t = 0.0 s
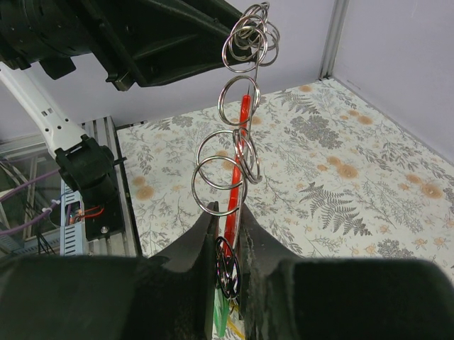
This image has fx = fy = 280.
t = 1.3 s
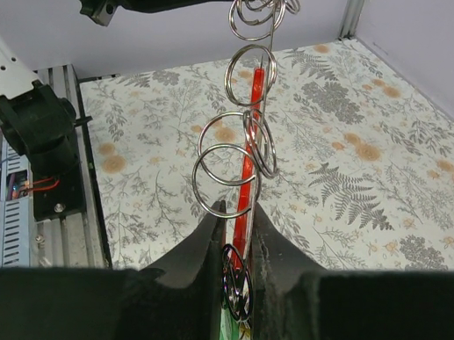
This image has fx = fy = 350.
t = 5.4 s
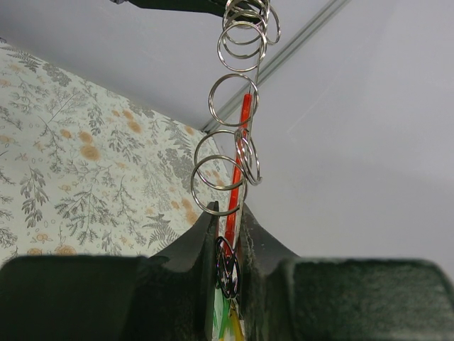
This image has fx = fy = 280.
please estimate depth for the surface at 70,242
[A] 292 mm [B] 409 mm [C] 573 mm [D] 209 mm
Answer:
B
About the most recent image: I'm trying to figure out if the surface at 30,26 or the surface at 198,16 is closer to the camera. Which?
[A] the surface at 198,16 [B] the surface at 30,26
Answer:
B
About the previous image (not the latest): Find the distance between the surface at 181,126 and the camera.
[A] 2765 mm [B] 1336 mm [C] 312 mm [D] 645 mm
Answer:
D
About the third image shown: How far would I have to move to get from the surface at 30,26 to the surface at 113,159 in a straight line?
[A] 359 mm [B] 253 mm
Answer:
A
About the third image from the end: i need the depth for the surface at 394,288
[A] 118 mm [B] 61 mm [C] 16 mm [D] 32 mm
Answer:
D
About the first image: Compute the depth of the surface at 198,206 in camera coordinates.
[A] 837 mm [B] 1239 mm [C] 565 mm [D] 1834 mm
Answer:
C
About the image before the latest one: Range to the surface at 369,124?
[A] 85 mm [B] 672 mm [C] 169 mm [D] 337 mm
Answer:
B
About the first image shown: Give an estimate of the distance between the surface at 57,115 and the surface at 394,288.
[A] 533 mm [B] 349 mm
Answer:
A
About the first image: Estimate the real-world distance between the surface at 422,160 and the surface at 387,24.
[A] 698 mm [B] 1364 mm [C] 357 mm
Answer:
C
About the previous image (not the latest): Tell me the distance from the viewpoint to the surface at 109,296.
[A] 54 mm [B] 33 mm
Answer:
B
